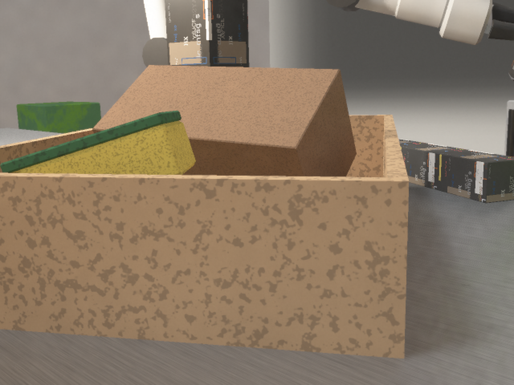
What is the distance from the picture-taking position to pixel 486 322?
276 mm

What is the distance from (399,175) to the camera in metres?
0.243

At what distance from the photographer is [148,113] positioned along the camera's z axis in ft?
1.472

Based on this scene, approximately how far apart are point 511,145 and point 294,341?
197.6 centimetres

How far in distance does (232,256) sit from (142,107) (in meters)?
0.240

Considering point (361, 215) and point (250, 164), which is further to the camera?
point (250, 164)

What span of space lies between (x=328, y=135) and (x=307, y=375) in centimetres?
22.3

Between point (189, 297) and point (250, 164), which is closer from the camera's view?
point (189, 297)

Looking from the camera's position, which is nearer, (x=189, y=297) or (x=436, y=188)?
(x=189, y=297)

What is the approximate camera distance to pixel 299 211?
0.787 ft

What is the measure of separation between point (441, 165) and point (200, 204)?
1.275 ft

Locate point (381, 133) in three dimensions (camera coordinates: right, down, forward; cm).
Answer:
(12.6, -6.0, 59.1)

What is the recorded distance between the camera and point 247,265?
249 mm

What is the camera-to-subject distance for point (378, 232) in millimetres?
235

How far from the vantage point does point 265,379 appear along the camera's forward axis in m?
0.229

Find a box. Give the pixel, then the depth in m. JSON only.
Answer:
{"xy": [459, 171], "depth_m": 0.552}

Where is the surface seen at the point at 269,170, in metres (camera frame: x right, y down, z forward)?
(0.009, -0.015, 0.401)

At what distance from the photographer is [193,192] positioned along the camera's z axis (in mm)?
248
